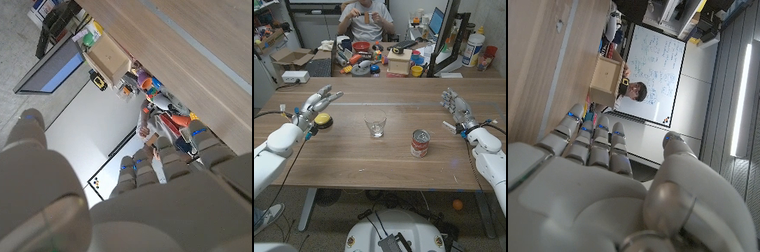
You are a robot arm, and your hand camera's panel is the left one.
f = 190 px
Where along the depth axis is the spot at pixel x=138, y=23, counting from the camera?
Answer:
approx. 16.2 inches
Compare the depth of the spot at pixel x=186, y=74 and the spot at pixel x=109, y=148; which is closer to the camera?
Answer:
the spot at pixel x=186, y=74
From the camera, how far is the spot at pixel x=106, y=48?
Answer:
approx. 27.2 inches
Distance of the spot at pixel x=81, y=113 from the lens?
Answer:
approx. 92.4 inches
Give me the range from the camera to the spot at pixel x=125, y=21.
Answer:
approx. 18.0 inches
How far is the spot at pixel x=133, y=32 from where the picture was taken?
Answer:
approx. 18.3 inches
dist the spot at pixel x=81, y=113 to the spot at pixel x=186, y=74?
Answer:
approx. 80.6 inches
